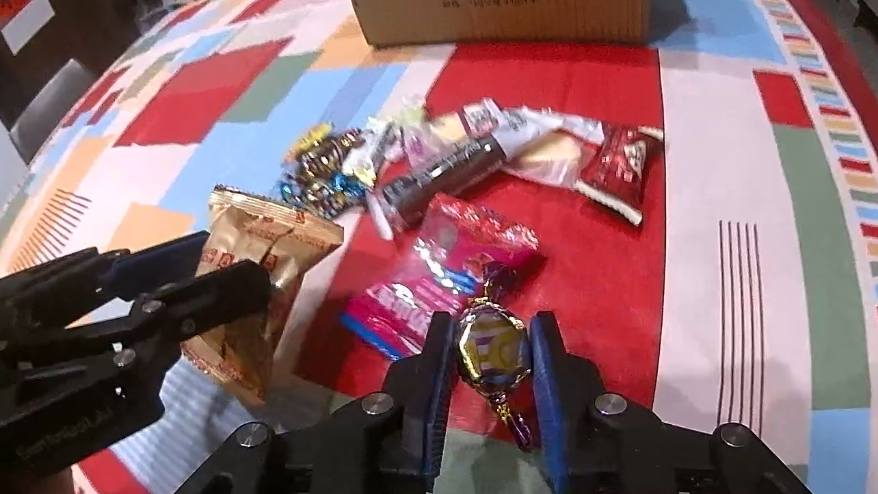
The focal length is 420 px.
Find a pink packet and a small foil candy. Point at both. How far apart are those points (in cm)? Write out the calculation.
Pink packet: pixel (461, 243), depth ~ 17.6 cm
Small foil candy: pixel (613, 178), depth ~ 19.0 cm
Offset in the image plane ~ 7.5 cm
Depth offset = 19.0 - 17.6 = 1.4 cm
Straight-line distance = sqrt(offset in the image plane**2 + depth offset**2) = sqrt(7.5**2 + 1.4**2) = 7.6 cm
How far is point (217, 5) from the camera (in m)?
0.677
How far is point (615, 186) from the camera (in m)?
0.189
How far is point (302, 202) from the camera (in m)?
0.223
